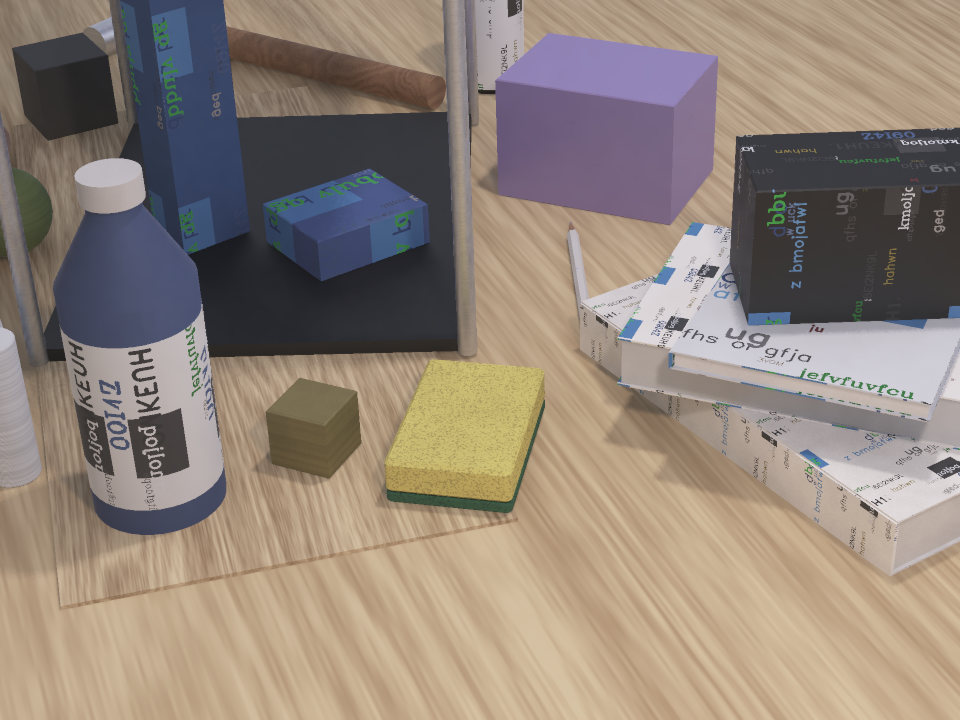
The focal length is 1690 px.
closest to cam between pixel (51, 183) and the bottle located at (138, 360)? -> bottle located at (138, 360)
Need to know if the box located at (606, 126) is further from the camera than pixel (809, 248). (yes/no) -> Yes.
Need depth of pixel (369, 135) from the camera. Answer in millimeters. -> 1202
